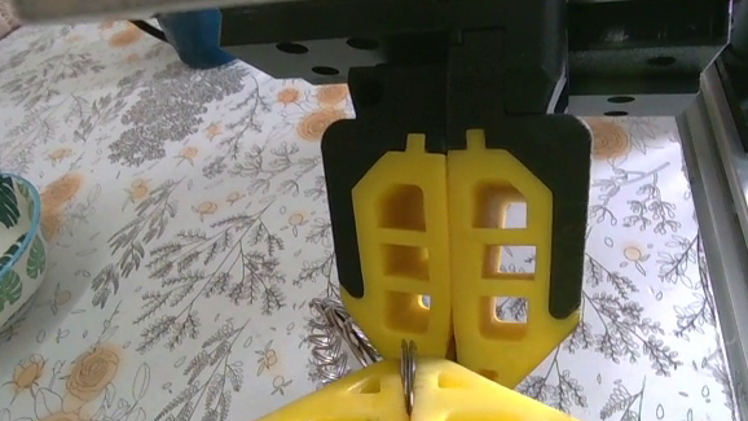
To reach the green-and-white leaf bowl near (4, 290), the hand has to go left.
Along where the gripper points, the separation between its tips and the green-and-white leaf bowl is 14.3cm.
